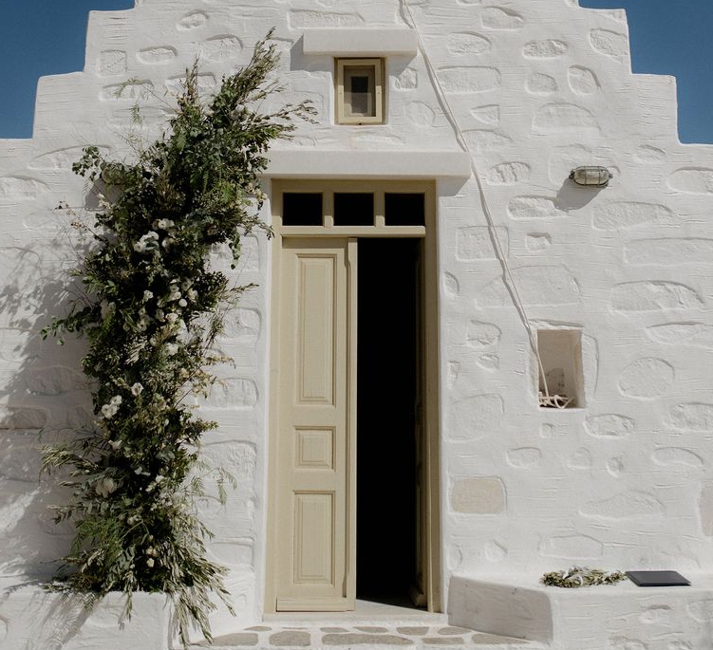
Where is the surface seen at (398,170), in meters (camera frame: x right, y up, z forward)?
(0.25, 0.94, 4.51)

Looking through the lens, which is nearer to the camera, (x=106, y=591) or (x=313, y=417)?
(x=106, y=591)

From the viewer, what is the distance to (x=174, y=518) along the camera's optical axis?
3.87 meters

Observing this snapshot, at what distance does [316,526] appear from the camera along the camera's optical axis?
4.39 m

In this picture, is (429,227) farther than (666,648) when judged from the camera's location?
Yes

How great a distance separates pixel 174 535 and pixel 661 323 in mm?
3065

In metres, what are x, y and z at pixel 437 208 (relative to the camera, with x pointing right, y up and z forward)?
(0.50, 0.72, 4.57)

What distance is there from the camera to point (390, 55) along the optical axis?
467 cm

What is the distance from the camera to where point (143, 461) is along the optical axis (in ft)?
12.9

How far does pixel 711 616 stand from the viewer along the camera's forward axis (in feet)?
12.7

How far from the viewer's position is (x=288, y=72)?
467cm

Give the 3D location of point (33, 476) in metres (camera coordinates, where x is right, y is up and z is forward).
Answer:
(-1.88, -0.88, 4.32)

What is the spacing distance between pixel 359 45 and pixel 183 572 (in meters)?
3.26

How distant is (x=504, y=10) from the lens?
4.75 m

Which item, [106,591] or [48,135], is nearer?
[106,591]

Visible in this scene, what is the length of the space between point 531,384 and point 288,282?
1593mm

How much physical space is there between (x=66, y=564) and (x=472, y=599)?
2236 mm

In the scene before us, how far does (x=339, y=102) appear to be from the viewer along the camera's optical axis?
4.70 meters

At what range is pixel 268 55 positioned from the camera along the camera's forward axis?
4419mm

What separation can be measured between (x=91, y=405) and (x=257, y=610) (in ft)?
5.01

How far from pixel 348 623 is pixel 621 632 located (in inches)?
57.1
